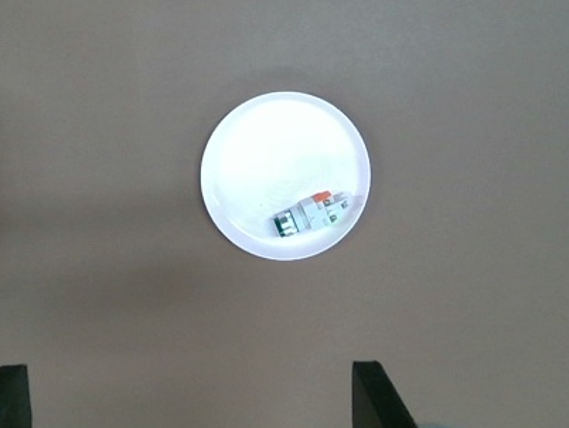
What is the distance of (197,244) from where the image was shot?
2.042ft

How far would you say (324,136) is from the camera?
1.989 feet

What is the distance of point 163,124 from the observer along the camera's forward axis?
0.594m

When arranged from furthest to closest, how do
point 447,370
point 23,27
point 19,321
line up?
point 447,370, point 19,321, point 23,27

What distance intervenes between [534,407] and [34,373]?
59.1 cm

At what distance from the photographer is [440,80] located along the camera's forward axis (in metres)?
0.609

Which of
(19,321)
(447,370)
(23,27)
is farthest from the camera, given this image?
(447,370)

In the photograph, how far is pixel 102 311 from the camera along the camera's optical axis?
62.8 cm

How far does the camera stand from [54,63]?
1.876 ft

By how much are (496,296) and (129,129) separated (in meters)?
0.458

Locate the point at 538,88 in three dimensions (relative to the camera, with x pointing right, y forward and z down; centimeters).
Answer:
(27.7, 61.9, -13.8)

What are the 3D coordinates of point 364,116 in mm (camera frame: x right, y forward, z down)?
(87, 610, -108)

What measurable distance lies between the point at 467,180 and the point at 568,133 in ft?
0.395

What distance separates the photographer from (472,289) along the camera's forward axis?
2.155 feet

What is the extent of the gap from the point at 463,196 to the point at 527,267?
112 mm

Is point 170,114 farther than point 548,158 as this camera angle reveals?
No

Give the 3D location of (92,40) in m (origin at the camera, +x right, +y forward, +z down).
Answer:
(-0.210, 0.571, -0.190)

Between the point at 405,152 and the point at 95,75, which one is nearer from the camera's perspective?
the point at 95,75

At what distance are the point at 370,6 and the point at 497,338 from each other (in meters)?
0.404

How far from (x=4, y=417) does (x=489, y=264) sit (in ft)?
1.975

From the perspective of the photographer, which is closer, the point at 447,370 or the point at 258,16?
the point at 258,16

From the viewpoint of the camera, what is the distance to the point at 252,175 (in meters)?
0.608

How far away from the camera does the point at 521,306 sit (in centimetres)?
66.5
